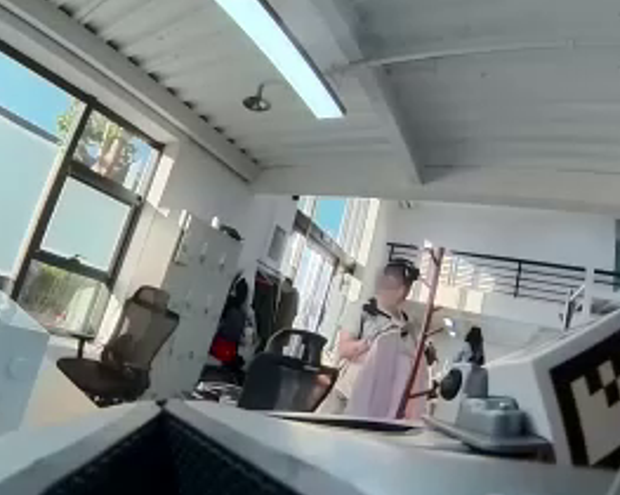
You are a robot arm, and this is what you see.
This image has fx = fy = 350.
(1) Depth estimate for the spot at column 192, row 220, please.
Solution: approx. 2.96 m
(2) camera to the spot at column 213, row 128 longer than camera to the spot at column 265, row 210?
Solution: no
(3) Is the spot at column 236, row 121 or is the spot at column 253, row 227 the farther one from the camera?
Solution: the spot at column 253, row 227
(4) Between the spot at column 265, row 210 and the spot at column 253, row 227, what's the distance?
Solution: approx. 0.30 m
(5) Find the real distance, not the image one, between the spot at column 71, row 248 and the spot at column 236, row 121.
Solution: approx. 2.00 m
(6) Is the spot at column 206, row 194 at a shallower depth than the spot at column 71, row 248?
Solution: no
